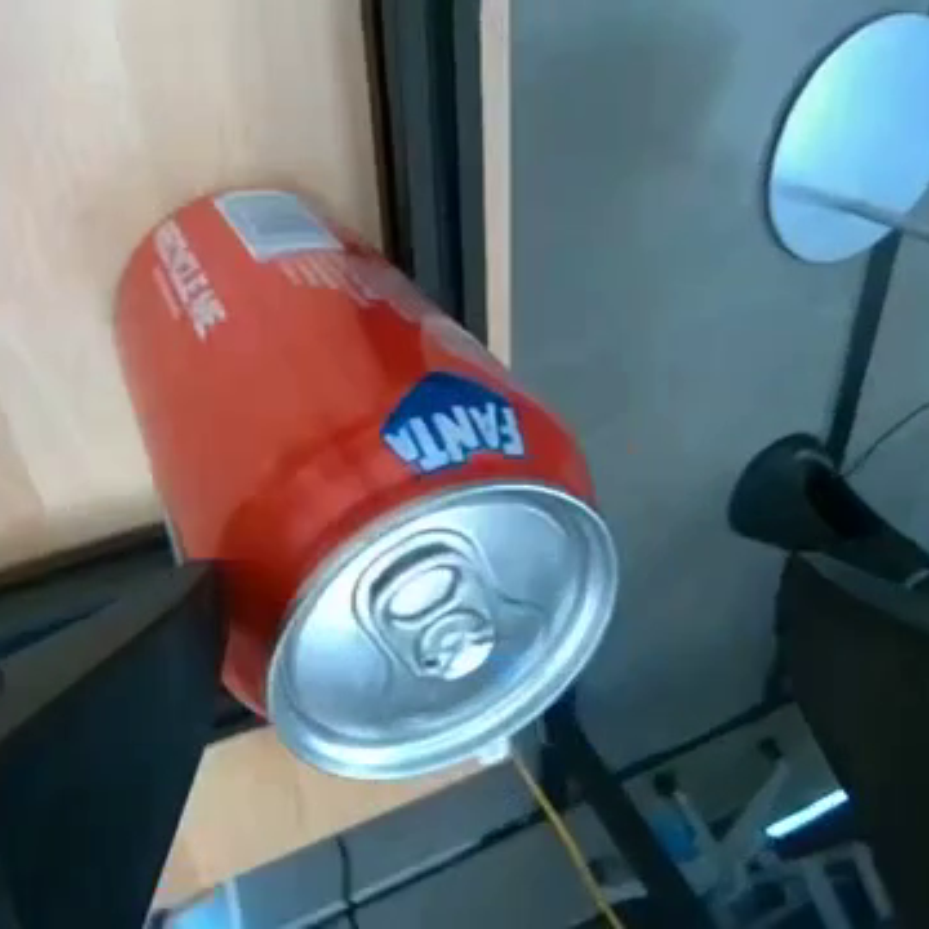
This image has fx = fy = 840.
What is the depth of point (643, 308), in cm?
147.8
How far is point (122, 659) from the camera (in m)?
0.079
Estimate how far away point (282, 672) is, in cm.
11.4
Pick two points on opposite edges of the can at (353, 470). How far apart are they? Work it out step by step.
True size ≈ 6.2 cm
Opposite edges: (175, 536), (538, 403)
Apparent size = sqrt((538 - 175)^2 + (536 - 403)^2) = 387 px
